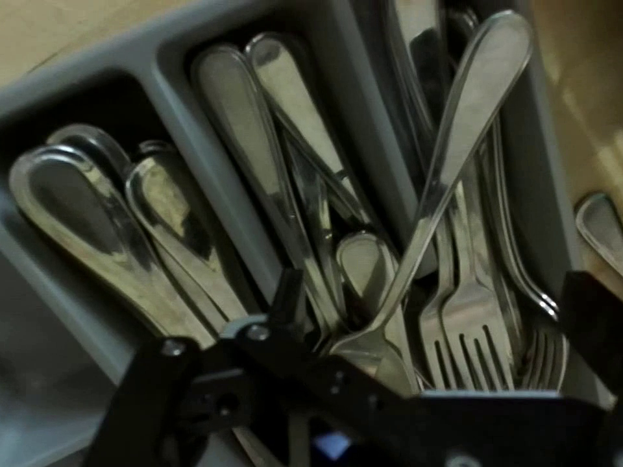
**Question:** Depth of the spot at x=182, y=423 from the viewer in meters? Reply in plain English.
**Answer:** About 0.098 m from the camera.

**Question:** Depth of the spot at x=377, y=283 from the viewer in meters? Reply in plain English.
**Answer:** About 0.210 m from the camera.

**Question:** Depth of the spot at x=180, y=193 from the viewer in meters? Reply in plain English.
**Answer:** About 0.169 m from the camera.

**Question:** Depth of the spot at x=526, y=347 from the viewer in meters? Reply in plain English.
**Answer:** About 0.250 m from the camera.

